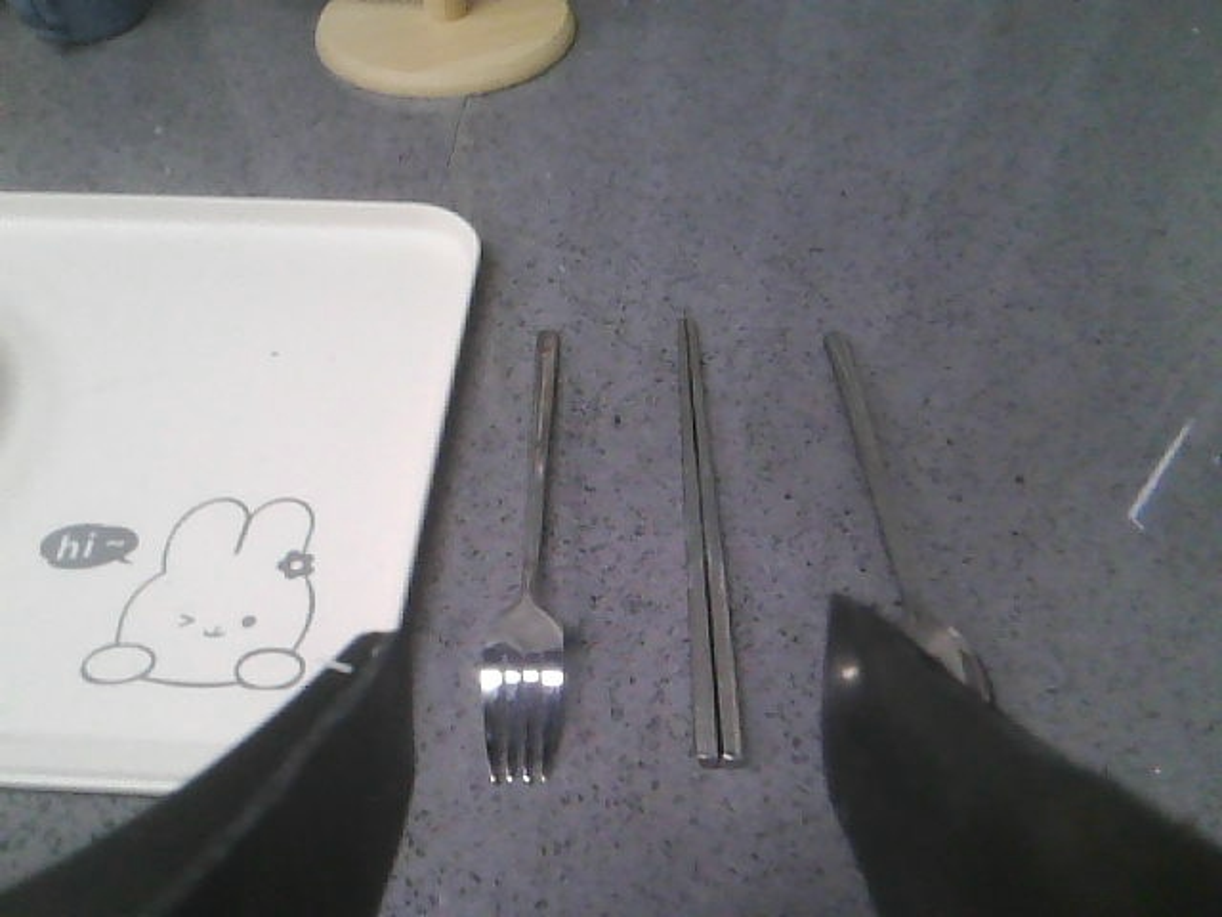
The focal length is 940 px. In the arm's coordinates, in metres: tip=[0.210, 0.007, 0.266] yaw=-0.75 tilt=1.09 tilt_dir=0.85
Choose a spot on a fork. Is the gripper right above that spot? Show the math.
Fork: at (524, 654)
Spot straight below the gripper: below the picture
Gap right in the picture ≈ -0.038 m
Gap up in the picture ≈ 0.086 m
Picture right, in the arm's axes = (cos(yaw), sin(yaw)) = (cos(-0.75), sin(-0.75)) = (0.732, -0.682)
Picture up, in the arm's axes = (-sin(yaw), cos(yaw)) = (0.682, 0.732)
Move = gap right · picture right + gap up · picture up = -0.038 · (0.732, -0.682) + 0.086 · (0.682, 0.732) = (0.031, 0.089) m
New position = tip + move = (0.210, 0.007) + (0.031, 0.089) = (0.241, 0.096) m
Distance to move = √(0.031² + 0.089²) = 0.094 m
Lined up (within 0.02 m)? 0.094 ≥ 0.02, so no
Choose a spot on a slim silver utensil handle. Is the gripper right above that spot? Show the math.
Slim silver utensil handle: at (548, 342)
Spot straight below the gripper: below the picture
Gap right in the picture ≈ -0.036 m
Gap up in the picture ≈ 0.229 m
Picture right, in the arm's axes = (cos(yaw), sin(yaw)) = (cos(-0.75), sin(-0.75)) = (0.732, -0.682)
Picture up, in the arm's axes = (-sin(yaw), cos(yaw)) = (0.682, 0.732)
Move = gap right · picture right + gap up · picture up = -0.036 · (0.732, -0.682) + 0.229 · (0.682, 0.732) = (0.130, 0.192) m
New position = tip + move = (0.210, 0.007) + (0.130, 0.192) = (0.340, 0.199) m
Distance to move = √(0.130² + 0.192²) = 0.232 m
Lined up (within 0.02 m)? 0.232 ≥ 0.02, so no
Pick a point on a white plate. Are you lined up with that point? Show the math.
White plate: at (226, 371)
Spot straight below the gripper: below the picture
Gap right in the picture ≈ -0.162 m
Gap up in the picture ≈ 0.214 m
Picture right, in the arm's axes = (cos(yaw), sin(yaw)) = (cos(-0.75), sin(-0.75)) = (0.732, -0.682)
Picture up, in the arm's axes = (-sin(yaw), cos(yaw)) = (0.682, 0.732)
Move = gap right · picture right + gap up · picture up = -0.162 · (0.732, -0.682) + 0.214 · (0.682, 0.732) = (0.027, 0.267) m
New position = tip + move = (0.210, 0.007) + (0.027, 0.267) = (0.237, 0.274) m
Distance to move = √(0.027² + 0.267²) = 0.268 m
Lined up (within 0.02 m)? 0.268 ≥ 0.02, so no
